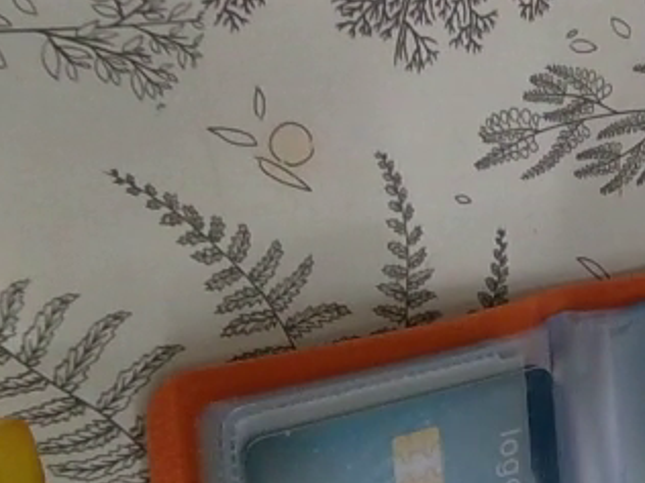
The range from the camera to pixel x=37, y=96 is 11.8 cm.
The distance from the camera to pixel x=245, y=113 is 12.8 cm.
Of the two, pixel x=123, y=276 and pixel x=641, y=386, the farther is pixel x=641, y=386.
